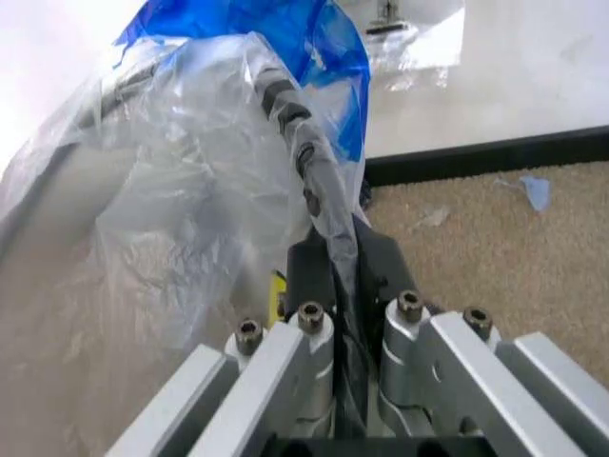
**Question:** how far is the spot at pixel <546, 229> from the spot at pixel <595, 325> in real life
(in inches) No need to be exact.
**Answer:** ~4 inches.

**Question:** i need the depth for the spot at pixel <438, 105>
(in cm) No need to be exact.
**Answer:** ~45 centimetres.

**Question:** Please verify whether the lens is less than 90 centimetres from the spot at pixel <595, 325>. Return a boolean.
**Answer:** True

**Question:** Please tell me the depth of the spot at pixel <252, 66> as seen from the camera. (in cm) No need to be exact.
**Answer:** ~12 centimetres.

